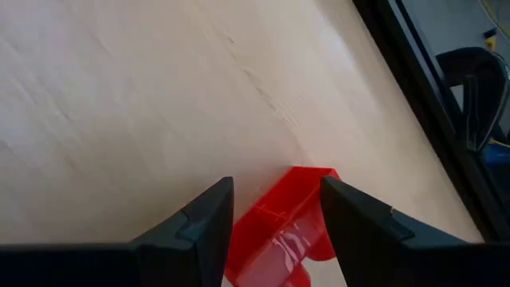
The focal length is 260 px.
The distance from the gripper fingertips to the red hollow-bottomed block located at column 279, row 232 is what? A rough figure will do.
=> 2cm away.
